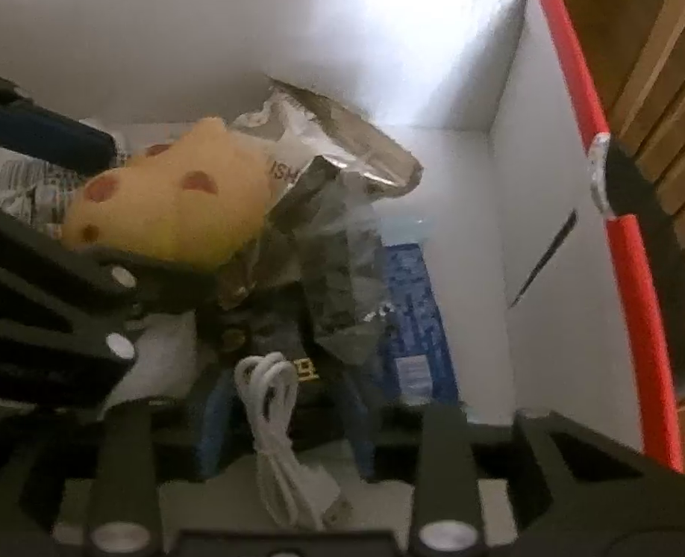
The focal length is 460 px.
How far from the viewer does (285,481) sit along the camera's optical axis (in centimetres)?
12.0

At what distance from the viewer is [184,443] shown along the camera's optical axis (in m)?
0.085

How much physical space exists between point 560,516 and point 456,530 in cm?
1.6

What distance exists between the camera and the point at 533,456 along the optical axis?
78mm

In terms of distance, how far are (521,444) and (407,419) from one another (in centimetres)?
2.6

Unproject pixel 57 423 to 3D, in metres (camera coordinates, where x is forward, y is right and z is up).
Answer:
(0.080, -0.057, -0.031)

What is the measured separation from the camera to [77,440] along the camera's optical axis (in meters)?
0.078

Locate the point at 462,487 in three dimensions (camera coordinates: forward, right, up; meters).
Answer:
(0.069, 0.020, -0.034)

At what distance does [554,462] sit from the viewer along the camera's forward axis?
0.074 m

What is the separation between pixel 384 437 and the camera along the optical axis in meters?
0.094

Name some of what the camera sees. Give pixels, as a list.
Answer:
- coiled white cable (278, 410)
- dark bag (338, 253)

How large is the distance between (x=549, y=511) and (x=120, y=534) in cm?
6.0

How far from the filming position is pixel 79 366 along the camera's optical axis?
3.03 inches

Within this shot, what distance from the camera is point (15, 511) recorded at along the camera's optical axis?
4.9cm
